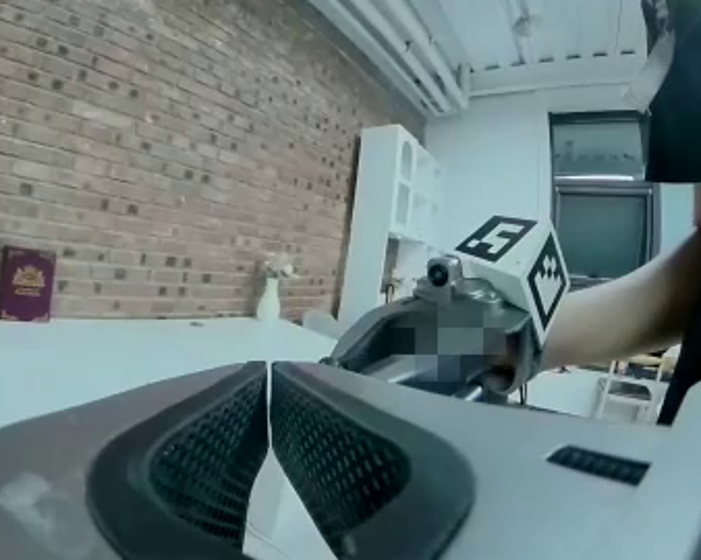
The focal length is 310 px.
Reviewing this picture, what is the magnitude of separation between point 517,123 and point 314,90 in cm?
194.2

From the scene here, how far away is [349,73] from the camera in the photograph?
5.688 feet

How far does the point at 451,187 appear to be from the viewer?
2.756 metres

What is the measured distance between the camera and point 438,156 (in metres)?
2.795

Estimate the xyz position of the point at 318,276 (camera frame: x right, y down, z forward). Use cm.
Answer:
(-17.8, -1.5, 179.3)

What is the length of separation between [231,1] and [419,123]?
2.142 metres

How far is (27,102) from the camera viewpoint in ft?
1.564

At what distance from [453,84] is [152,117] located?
2.231m

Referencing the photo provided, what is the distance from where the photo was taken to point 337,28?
156.9 centimetres

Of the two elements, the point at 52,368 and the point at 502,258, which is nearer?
the point at 502,258

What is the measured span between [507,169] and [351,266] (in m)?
1.701

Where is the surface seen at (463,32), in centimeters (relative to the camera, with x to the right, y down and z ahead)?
(100.0, -181.8, 199.5)

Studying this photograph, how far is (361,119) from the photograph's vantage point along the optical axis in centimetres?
190.6

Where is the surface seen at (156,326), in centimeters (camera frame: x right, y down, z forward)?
(-64.7, 18.8, 95.2)

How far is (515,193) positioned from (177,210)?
2562 mm

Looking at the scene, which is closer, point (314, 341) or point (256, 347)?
point (256, 347)

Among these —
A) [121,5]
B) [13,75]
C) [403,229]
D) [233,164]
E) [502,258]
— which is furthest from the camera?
[403,229]

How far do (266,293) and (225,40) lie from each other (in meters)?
1.120

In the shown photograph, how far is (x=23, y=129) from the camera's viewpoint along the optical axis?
1.621 feet

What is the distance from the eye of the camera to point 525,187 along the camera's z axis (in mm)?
2495

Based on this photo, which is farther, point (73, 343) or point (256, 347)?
point (256, 347)

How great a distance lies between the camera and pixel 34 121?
51.1cm

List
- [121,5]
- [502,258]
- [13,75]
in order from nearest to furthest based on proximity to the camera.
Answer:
[502,258]
[13,75]
[121,5]
